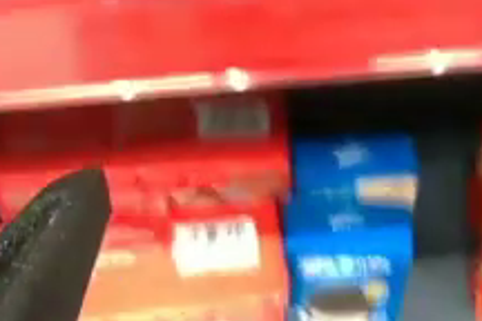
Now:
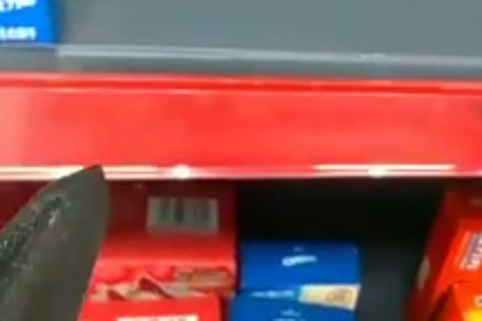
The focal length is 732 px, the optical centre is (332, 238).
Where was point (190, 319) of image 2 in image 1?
[247, 223]
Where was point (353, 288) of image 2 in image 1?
[411, 179]
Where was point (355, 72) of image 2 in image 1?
out of view
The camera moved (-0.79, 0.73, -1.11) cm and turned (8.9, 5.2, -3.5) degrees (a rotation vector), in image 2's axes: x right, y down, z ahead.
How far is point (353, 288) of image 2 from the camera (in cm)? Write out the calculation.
Same point in image 1: (411, 179)
Lens distortion: small
Without the rotation = (411, 179) rotated by (-8.9, -5.2, 3.5) degrees = (344, 296)
Shift in x = 344 - 353 = -9 px, too small to triangulate
Estimated depth ≈ 61.3 cm
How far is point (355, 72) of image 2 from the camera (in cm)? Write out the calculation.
Same point in image 1: out of view, so can't triangulate
Estimated depth ≈ 30.5 cm
